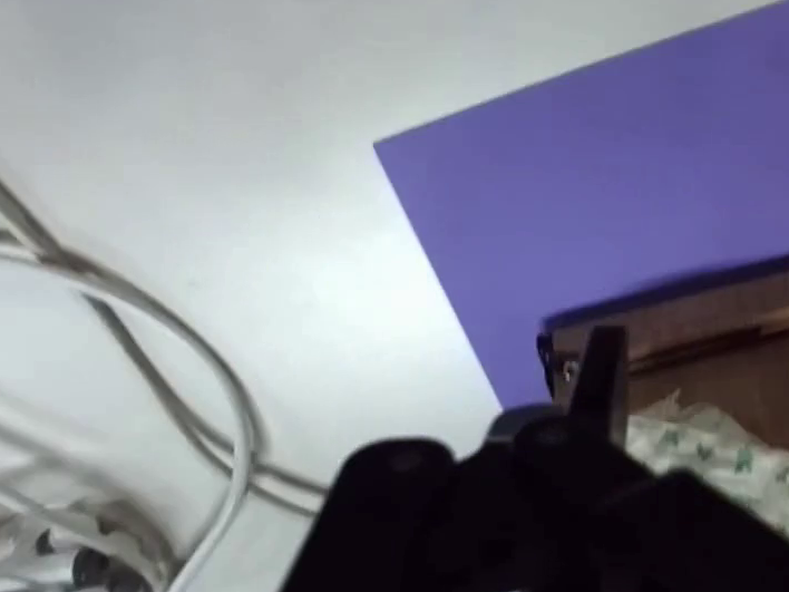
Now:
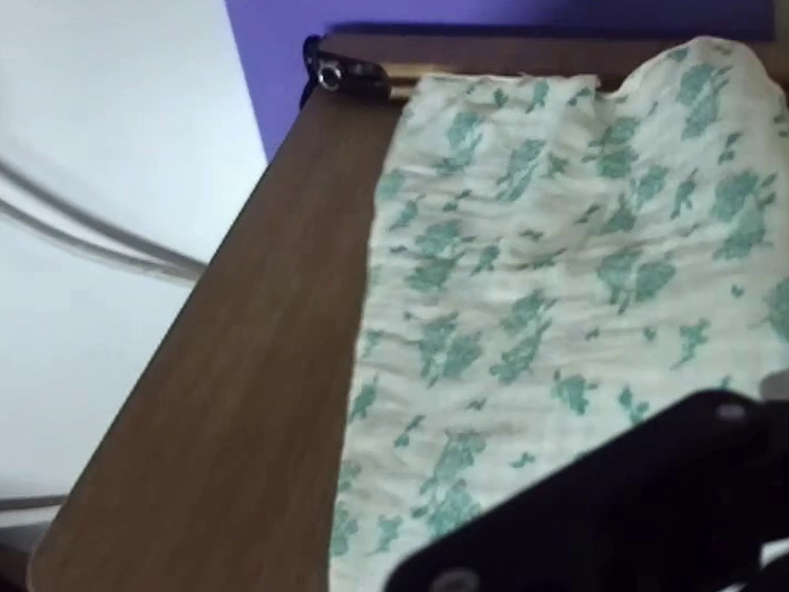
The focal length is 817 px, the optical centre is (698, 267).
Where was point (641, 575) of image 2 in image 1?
on the gripper
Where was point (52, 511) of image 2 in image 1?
out of view
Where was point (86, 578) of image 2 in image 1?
out of view
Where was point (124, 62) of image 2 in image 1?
[394, 392]
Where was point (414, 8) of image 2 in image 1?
[605, 291]
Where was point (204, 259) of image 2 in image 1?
hidden
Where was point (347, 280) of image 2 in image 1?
hidden
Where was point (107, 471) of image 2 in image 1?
out of view
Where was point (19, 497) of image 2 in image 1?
out of view
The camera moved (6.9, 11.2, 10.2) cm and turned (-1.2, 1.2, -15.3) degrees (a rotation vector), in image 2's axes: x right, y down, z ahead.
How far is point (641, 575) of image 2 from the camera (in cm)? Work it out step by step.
Same point in image 1: it moves with the camera, so can't triangulate
Depth ≈ 10.4 cm
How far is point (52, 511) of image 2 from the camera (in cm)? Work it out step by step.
Same point in image 1: out of view, so can't triangulate
Depth ≈ 48.1 cm
